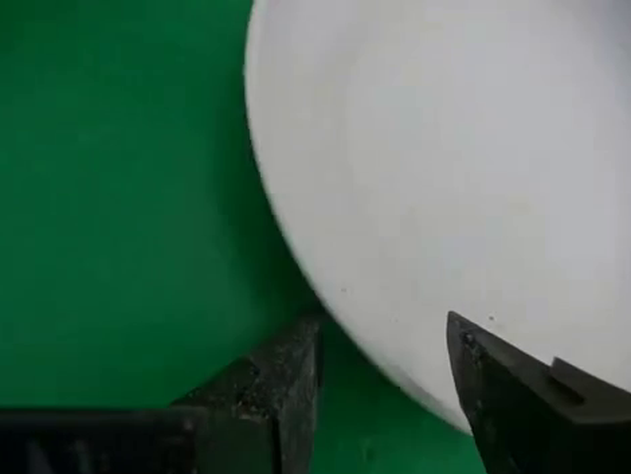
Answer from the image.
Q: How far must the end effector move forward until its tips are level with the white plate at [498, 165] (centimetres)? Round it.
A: Around 6 centimetres.
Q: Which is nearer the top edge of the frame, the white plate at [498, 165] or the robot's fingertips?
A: The white plate at [498, 165].
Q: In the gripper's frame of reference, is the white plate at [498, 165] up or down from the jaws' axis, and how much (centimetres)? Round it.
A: 3 centimetres up.
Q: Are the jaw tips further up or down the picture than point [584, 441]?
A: Up.
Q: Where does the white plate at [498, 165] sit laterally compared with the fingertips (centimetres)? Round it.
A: 5 centimetres right.
